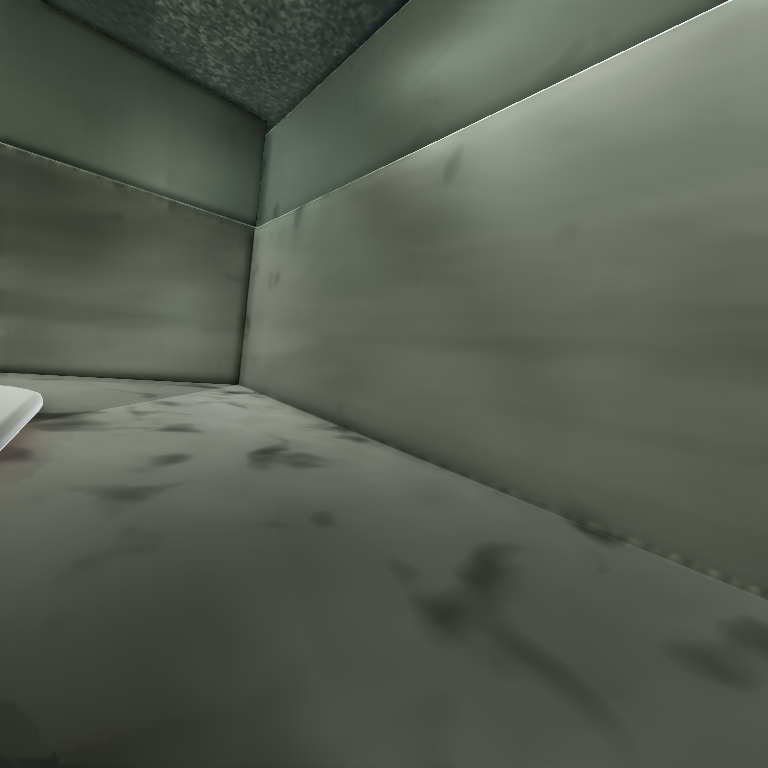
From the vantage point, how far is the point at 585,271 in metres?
0.09

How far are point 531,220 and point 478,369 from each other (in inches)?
1.70

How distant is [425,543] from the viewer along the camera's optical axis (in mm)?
68

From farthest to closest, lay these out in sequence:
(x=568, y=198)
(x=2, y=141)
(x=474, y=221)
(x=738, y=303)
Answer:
(x=2, y=141), (x=474, y=221), (x=568, y=198), (x=738, y=303)

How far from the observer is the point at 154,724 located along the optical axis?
0.03 metres

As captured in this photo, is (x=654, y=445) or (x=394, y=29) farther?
(x=394, y=29)

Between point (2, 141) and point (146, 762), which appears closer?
point (146, 762)

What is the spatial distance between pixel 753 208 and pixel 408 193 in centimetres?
10.1

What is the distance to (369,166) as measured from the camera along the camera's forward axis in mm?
176

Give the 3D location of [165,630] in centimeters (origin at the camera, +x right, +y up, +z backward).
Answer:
(-2.4, -2.7, -4.0)

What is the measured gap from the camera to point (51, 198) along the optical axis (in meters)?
0.19

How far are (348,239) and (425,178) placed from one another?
0.05m

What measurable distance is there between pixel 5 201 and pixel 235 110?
5.89 inches

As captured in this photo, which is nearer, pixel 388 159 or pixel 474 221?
pixel 474 221

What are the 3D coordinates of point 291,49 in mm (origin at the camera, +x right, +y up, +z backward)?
(-51, 183, -204)

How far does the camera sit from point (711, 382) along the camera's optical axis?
0.07 metres

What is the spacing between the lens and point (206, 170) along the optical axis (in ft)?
0.82

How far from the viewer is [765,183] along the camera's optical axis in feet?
0.22

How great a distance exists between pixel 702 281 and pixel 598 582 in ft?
0.20

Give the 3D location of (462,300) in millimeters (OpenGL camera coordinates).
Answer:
(25, 27, -118)

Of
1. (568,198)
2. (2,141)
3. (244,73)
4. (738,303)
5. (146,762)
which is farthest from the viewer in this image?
(244,73)

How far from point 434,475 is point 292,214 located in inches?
6.97

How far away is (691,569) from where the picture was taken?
0.07 m
